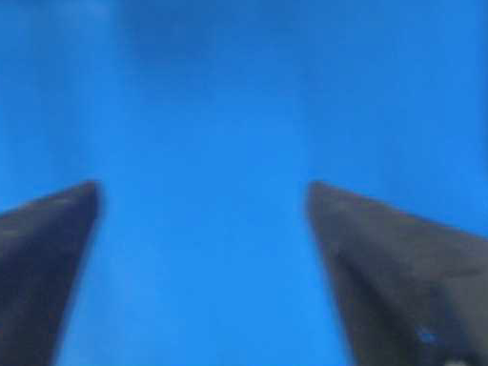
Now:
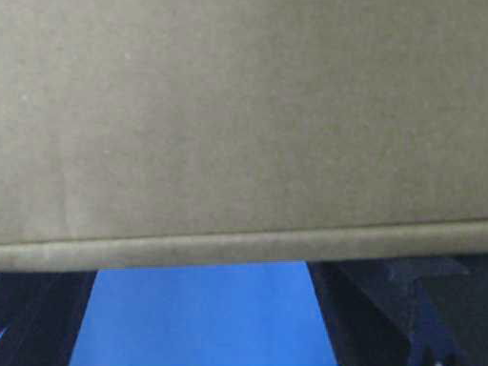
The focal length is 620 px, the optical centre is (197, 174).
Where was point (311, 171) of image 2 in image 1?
out of view
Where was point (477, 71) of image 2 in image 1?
out of view
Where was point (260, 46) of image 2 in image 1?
out of view
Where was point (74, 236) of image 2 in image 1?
out of view
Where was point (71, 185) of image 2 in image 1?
out of view
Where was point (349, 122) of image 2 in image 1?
out of view
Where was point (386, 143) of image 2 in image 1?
out of view
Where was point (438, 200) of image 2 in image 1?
out of view
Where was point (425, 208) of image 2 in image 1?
out of view
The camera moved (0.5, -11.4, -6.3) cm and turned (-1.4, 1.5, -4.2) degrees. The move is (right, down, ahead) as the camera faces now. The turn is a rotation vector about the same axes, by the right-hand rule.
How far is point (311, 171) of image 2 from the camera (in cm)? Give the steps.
In image 1: out of view, so can't triangulate
Depth by eye ≈ 8.8 cm
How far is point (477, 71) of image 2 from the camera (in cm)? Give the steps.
In image 1: out of view, so can't triangulate
Depth by eye ≈ 8.1 cm
